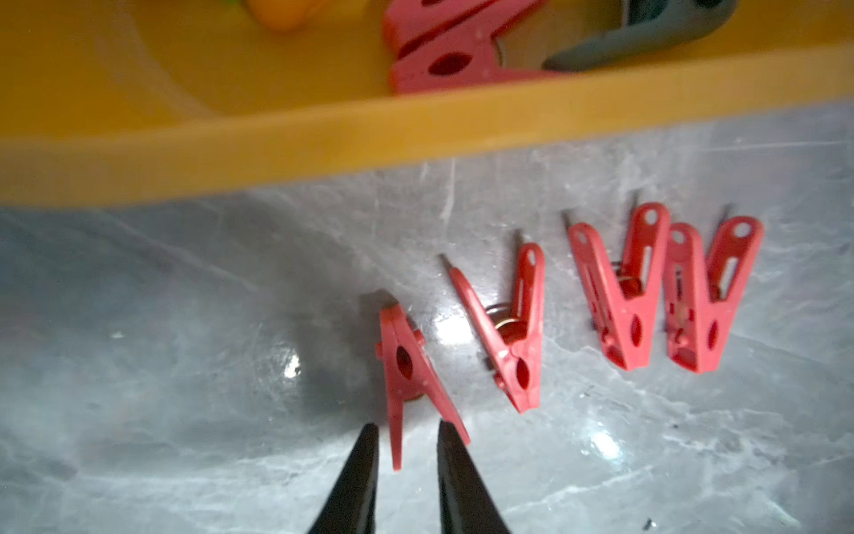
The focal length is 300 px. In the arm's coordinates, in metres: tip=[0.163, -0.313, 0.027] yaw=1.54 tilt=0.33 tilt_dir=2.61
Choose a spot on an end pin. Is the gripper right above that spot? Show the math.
End pin: at (402, 365)
Spot straight below the gripper: (406, 404)
Offset right in the picture ~ -0.003 m
Offset up in the picture ~ 0.020 m
Picture right, in the arm's axes = (cos(yaw), sin(yaw)) = (cos(1.54), sin(1.54)) = (0.031, 1.000)
Picture up, in the arm's axes = (-sin(yaw), cos(yaw)) = (-1.000, 0.031)
Move = offset right * picture right + offset up * picture up = -0.003 * (0.031, 1.000) + 0.020 * (-1.000, 0.031) = (-0.020, -0.002) m
Target = tip + move = (0.163, -0.313) + (-0.020, -0.002) = (0.143, -0.315) m
Length of the move = sqrt((-0.020)**2 + (-0.002)**2) = 0.02010 m
Lined up (within 0.02 m)? 0.02010 >= 0.02, so no
